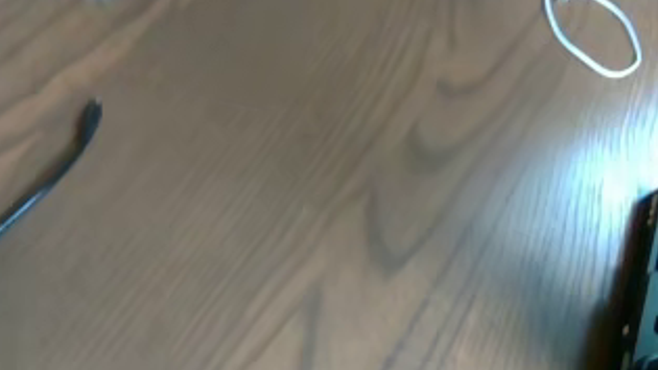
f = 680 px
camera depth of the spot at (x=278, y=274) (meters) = 0.404
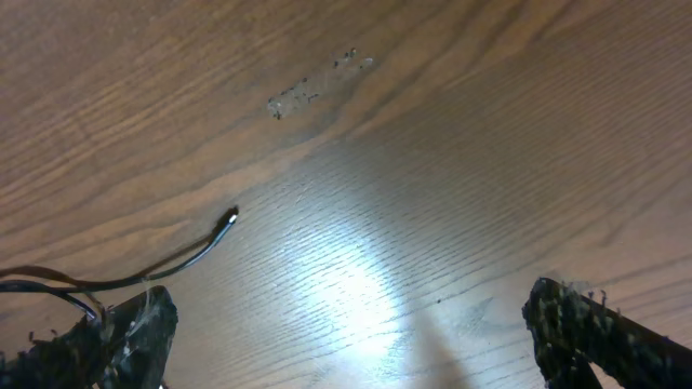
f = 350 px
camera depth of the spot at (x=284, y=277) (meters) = 0.294
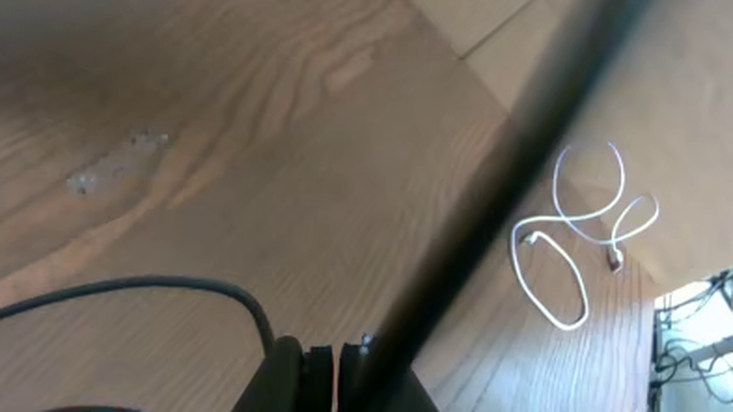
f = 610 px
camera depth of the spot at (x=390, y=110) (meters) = 0.615
